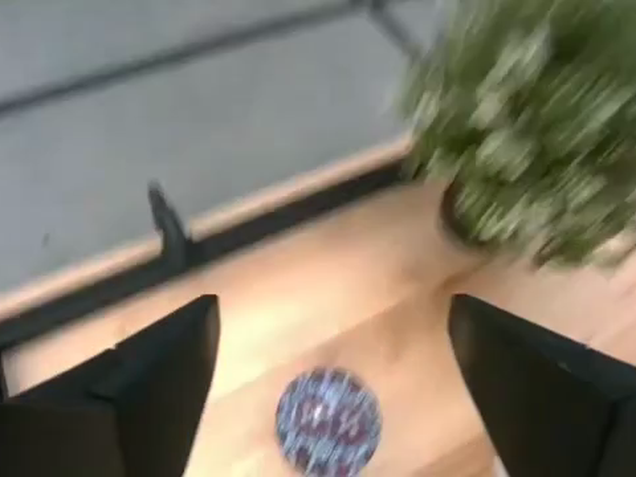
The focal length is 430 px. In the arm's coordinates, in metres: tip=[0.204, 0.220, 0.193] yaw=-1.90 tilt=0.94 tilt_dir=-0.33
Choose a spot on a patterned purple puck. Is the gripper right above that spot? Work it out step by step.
Patterned purple puck: pixel (329, 415)
Where the gripper would land: (318, 434)
Offset right in the image: about 0.007 m
Offset up in the image: about 0.010 m
Image right, in the arm's axes = (cos(yaw), sin(yaw)) = (cos(-1.90), sin(-1.90)) = (-0.323, -0.946)
Image up, in the arm's axes = (-sin(yaw), cos(yaw)) = (0.946, -0.323)
Move = offset right * image right + offset up * image up = 0.007 * (-0.323, -0.946) + 0.010 * (0.946, -0.323) = (0.007, -0.010) m
Goal = tip + move = (0.204, 0.220) + (0.007, -0.010) = (0.211, 0.210) m
Distance to move = sqrt(0.007^2 + (-0.010)^2) = 0.012 m
Lined up (within 0.02 m)? 0.012 < 0.02, so yes
